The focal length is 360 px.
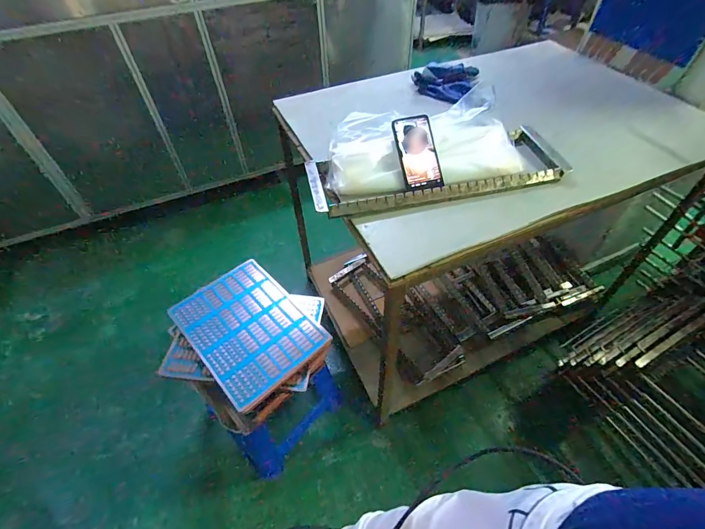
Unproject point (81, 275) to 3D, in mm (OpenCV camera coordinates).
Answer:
(-1214, 49, 1607)

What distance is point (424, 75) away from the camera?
1.03 metres

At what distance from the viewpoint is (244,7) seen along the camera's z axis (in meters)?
1.50

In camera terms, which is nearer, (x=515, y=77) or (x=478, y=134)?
(x=478, y=134)

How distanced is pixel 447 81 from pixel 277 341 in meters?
0.86

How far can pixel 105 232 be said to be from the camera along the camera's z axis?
167.2 centimetres

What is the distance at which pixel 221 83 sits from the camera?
5.301 feet

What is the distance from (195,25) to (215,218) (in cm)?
83.6

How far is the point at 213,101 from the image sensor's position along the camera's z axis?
163.2 centimetres

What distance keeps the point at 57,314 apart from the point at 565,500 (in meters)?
1.91

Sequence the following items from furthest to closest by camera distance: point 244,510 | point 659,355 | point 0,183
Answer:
point 0,183 → point 244,510 → point 659,355

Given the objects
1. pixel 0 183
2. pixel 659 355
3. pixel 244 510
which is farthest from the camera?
pixel 0 183

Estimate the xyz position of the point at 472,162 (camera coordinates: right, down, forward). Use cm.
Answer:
(26.4, -22.4, 78.9)

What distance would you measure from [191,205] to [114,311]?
607 mm

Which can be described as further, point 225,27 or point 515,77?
point 225,27

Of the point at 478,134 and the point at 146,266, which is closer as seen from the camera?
the point at 478,134

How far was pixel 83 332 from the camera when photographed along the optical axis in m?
1.57

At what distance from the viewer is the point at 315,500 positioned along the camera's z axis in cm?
112.5

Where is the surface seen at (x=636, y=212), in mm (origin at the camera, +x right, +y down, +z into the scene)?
(1167, -215, 1475)

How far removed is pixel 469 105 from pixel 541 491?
0.81m

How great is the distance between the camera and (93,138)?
148.5cm

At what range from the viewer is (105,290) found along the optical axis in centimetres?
163.9

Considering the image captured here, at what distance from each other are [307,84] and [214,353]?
1.48 m
